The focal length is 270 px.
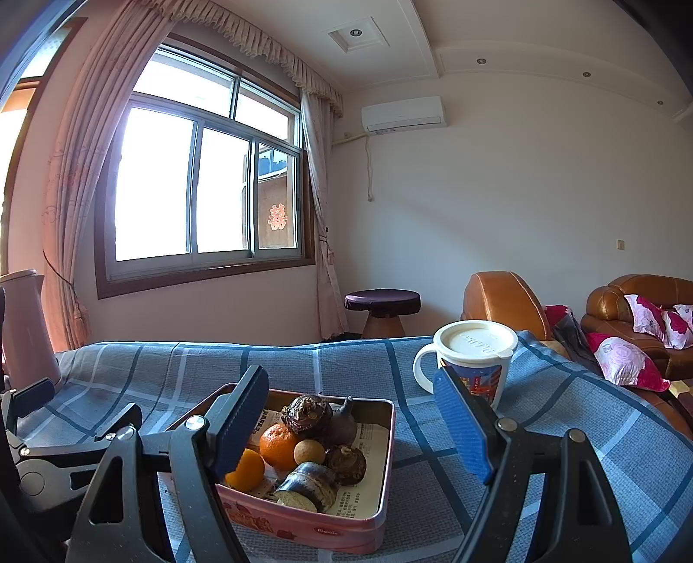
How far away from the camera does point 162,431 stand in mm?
236

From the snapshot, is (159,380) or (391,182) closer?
(159,380)

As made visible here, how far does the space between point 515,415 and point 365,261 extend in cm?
235.7

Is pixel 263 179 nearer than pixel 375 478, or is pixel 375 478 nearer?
pixel 375 478

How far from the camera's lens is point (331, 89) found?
7.007ft

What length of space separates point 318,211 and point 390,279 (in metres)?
0.92

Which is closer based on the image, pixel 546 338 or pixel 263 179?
pixel 546 338

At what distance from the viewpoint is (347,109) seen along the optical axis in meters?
2.33

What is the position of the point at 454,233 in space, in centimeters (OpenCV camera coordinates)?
(93.5, -58.1, 219.9)

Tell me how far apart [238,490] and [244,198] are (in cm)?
191.2

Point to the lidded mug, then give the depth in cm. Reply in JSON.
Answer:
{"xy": [472, 368], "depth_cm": 24.0}

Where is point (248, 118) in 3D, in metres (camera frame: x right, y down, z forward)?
(-0.797, -1.424, 1.651)

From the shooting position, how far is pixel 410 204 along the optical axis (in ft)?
7.55

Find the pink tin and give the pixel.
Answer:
(360, 516)

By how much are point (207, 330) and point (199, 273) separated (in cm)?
33.4

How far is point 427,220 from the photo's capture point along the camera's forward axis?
7.445 ft

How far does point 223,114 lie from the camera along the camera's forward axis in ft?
4.57

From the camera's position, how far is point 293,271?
2.13 m

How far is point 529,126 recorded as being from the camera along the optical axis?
168.2 centimetres

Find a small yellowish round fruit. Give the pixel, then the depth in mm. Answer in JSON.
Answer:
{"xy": [309, 451], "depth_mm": 187}
